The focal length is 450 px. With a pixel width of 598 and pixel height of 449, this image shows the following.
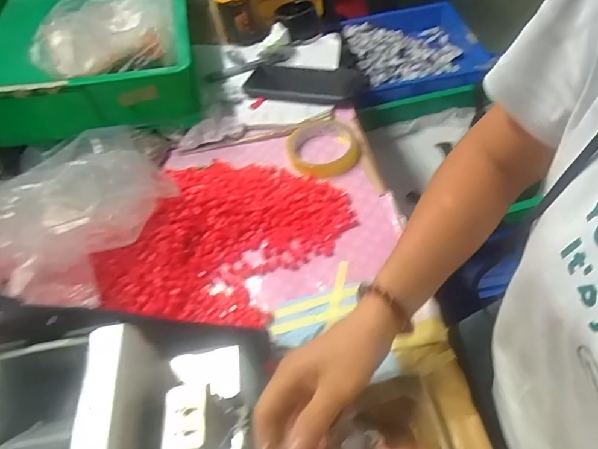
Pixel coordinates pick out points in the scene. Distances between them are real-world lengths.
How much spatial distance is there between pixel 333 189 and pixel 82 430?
0.349 meters

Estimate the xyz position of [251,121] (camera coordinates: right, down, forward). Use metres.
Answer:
(-0.064, -0.145, 0.653)

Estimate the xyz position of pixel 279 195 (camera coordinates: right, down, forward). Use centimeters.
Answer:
(-2.0, -3.3, 53.1)

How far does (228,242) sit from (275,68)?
35.4 centimetres

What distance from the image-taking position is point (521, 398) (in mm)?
339

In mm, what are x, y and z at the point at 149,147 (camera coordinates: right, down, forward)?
(-196, -103, 639)

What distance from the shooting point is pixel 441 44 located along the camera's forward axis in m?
1.404

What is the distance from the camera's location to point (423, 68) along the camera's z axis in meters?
1.280

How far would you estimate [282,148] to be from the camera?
0.623 meters

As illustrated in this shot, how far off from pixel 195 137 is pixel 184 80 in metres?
0.082

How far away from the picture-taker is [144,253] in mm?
506

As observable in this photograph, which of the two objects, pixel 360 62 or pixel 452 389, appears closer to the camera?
pixel 452 389

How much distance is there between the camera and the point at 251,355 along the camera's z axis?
1.318 feet

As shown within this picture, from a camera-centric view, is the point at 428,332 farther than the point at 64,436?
Yes

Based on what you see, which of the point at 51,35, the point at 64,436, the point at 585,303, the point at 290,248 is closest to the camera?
the point at 585,303

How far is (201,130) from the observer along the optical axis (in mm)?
652

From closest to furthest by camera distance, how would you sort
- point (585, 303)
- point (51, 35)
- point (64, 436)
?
point (585, 303) → point (64, 436) → point (51, 35)

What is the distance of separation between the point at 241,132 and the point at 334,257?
10.05 inches

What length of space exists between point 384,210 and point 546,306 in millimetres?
283

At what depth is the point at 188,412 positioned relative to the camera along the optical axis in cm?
31.1

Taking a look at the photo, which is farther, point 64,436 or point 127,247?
point 127,247

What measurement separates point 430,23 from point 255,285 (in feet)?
4.346

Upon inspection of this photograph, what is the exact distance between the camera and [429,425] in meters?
0.340
